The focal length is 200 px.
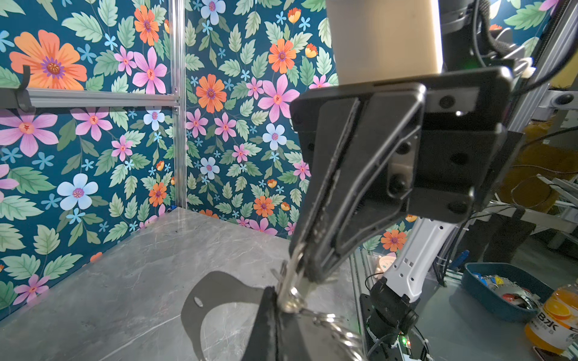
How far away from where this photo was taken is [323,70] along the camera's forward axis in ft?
2.02

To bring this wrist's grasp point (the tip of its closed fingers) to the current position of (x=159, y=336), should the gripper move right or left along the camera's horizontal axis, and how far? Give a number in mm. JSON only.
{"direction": "left", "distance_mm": 240}

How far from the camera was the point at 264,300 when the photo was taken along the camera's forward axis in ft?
0.27

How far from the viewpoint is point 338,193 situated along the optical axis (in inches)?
3.05

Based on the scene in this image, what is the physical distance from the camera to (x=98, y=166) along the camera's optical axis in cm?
53.8

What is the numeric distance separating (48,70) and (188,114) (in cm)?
38.9

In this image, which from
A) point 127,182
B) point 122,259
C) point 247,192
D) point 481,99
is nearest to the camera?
point 481,99

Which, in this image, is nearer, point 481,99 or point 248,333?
point 481,99

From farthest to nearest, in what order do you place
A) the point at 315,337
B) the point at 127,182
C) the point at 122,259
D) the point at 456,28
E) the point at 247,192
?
1. the point at 247,192
2. the point at 127,182
3. the point at 122,259
4. the point at 456,28
5. the point at 315,337

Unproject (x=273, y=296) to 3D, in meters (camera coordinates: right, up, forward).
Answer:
(-0.002, -0.044, 0.083)

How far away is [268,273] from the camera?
1.969ft

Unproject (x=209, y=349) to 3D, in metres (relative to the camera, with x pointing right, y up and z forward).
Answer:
(-0.136, -0.315, 0.405)

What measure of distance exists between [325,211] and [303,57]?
65.8 cm

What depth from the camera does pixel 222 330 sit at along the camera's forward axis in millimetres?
440

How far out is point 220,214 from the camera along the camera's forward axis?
0.88m

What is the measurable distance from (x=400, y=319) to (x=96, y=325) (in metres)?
0.62

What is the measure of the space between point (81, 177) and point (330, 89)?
2.123ft

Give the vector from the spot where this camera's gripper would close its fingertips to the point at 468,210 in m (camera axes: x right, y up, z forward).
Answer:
(0.092, 0.039, 0.001)

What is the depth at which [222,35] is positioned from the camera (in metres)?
0.65

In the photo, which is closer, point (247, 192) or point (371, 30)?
point (371, 30)

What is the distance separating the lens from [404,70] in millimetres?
97

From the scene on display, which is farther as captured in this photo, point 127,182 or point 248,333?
point 127,182

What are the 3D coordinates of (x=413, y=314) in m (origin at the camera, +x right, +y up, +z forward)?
(0.279, -0.251, 0.410)

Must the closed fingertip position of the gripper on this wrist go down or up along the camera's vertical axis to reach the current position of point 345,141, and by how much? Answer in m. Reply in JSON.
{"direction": "up", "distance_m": 0.068}

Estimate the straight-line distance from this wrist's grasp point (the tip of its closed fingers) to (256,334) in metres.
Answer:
0.03

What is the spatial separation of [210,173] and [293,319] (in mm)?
813

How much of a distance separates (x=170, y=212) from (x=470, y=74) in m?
0.89
